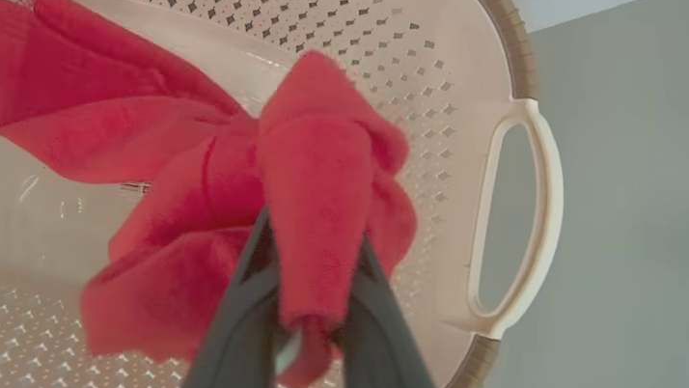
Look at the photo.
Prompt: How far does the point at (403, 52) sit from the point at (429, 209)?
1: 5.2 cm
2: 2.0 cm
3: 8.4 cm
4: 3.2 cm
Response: 3

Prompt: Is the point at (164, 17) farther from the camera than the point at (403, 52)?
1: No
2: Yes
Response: 2

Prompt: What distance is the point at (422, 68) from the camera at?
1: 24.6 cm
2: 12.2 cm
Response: 1

